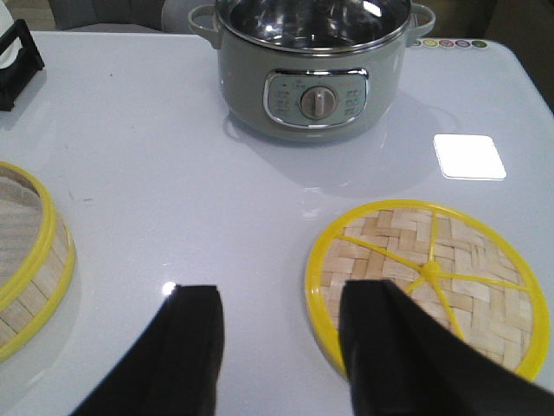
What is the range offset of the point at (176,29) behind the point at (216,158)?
about 250 millimeters

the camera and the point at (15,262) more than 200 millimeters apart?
yes

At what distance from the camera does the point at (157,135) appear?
about 578 millimeters

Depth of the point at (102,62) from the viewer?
about 698 millimeters

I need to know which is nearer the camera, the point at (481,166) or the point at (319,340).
the point at (319,340)

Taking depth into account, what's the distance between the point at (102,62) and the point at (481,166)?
about 591 millimeters

